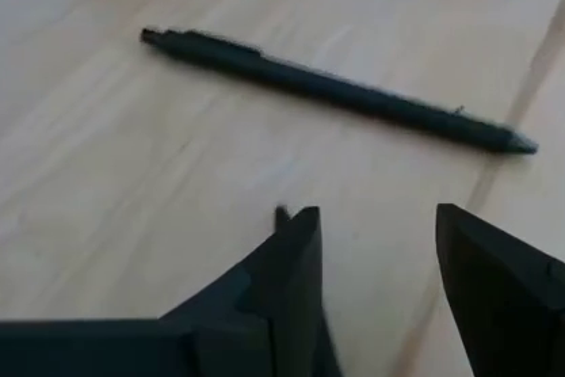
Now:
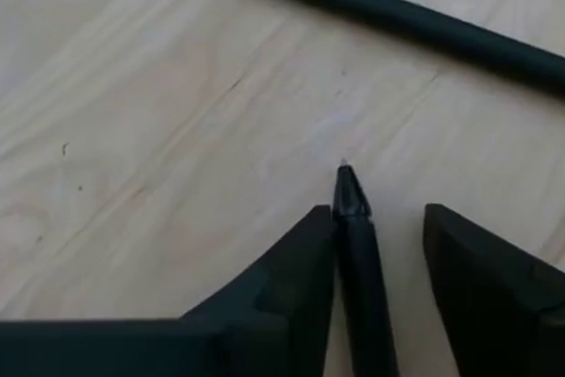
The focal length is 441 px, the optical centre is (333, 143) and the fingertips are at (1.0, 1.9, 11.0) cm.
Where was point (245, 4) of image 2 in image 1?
[184, 81]
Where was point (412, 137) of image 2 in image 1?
[332, 179]
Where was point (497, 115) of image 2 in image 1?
[397, 156]
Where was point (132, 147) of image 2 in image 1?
[89, 209]
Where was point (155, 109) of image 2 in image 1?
[109, 174]
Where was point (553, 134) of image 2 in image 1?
[438, 167]
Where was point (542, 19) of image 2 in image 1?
[420, 80]
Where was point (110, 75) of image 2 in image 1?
[64, 148]
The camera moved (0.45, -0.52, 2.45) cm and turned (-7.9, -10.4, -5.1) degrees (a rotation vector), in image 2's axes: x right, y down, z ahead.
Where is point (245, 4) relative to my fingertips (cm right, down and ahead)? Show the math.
Same point in image 1: (184, 81)
Lens distortion: small
Without the rotation = (184, 81) rotated by (7.9, 10.4, 5.1) degrees = (274, 12)
Parallax in x = 274 - 245 = 29 px
Pixels from centre = 274 - 333 = -59 px
Depth = (focal length * move right - pixels from centre * move ahead) / parallax = (441 * 0.45 - (-59) * 2.45) / 29 = (198.45 - (-144.55)) / 29 = 343 / 29 = 11.8 cm
Right of the camera = (x - centre x) * depth / focal length = (245 - 333) * 11.8 / 441 = -2.4 cm
Down from the camera = (y - centre y) * depth / focal length = (4 - 143) * 11.8 / 441 = -3.7 cm
From the fingertips = (right, down, depth) - fingertips = (-2.4, -3.7, 11.8) - (1.0, 1.9, 11.0) = (-3.4, -5.6, 0.8) cm
Between the fingers? no
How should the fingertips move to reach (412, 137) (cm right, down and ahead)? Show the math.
Same point in image 1: (332, 179)
Lens distortion: small, but the point shifts too little to triangulate reliably
Depth by eye: about 10.8 cm
Right of the camera = (x - centre x) * depth / focal length = (412 - 333) * 10.8 / 441 = 1.9 cm
Down from the camera = (y - centre y) * depth / focal length = (137 - 143) * 10.8 / 441 = -0.1 cm
From the fingertips = (right, down, depth) - fingertips = (1.9, -0.1, 10.8) - (1.0, 1.9, 11.0) = (0.9, -2.0, -0.2) cm
Between the fingers? no
